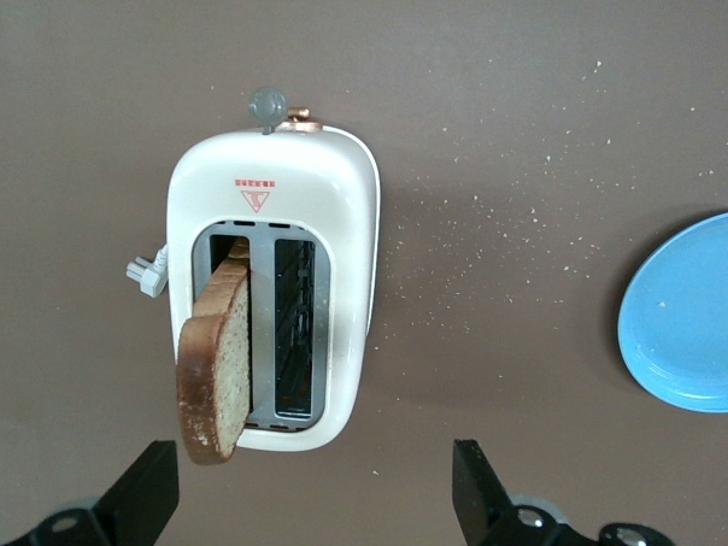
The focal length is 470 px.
If the blue plate at x=673, y=322 were pushed sideways toward the image's nearest edge, would it go right or left?
right

If the wrist turned the camera away from the blue plate at x=673, y=322, would it be turning right or left?
left

